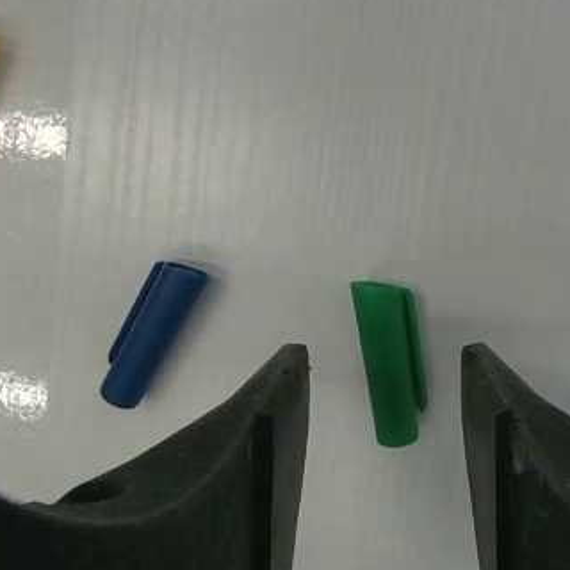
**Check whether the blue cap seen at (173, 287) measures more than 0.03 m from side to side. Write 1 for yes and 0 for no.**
0

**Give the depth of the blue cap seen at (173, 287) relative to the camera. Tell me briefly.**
Along the camera's viewing axis, the blue cap seen at (173, 287) is 17.1 cm out.

